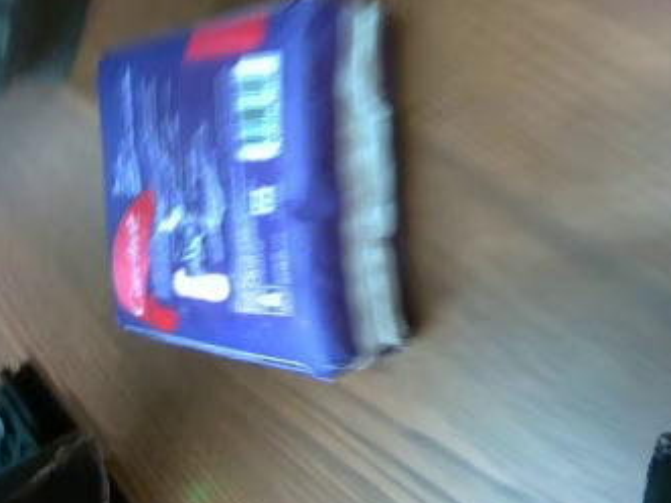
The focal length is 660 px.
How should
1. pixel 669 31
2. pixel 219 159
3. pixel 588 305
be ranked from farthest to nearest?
pixel 219 159
pixel 588 305
pixel 669 31

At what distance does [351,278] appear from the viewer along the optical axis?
0.734 ft

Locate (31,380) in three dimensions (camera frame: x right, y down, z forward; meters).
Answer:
(-0.209, 0.089, 0.468)

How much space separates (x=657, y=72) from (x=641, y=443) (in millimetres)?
116

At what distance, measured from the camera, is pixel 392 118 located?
0.819 ft

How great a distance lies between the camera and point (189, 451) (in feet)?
1.200

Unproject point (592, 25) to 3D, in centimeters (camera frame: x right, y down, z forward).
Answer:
(8.0, -7.0, 19.8)

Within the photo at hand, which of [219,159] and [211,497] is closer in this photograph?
[219,159]

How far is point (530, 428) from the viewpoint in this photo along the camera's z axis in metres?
0.231

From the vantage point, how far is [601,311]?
0.208 m

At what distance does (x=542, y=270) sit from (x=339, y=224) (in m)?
0.070

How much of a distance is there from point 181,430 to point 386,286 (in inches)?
7.42

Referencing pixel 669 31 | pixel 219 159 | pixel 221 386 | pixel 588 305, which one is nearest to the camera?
pixel 669 31

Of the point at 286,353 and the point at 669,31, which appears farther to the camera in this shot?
the point at 286,353

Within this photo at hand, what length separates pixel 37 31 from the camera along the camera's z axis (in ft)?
1.172

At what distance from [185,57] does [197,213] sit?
0.056 meters

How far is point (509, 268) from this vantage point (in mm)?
228

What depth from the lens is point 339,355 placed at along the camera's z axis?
0.220 m

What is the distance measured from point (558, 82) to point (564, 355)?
91 millimetres

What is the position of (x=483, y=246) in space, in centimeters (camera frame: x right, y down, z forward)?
(5.3, -0.2, 23.3)

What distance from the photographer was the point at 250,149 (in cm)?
22.2

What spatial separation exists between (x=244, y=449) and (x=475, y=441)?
0.136m

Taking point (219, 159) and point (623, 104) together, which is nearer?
point (623, 104)
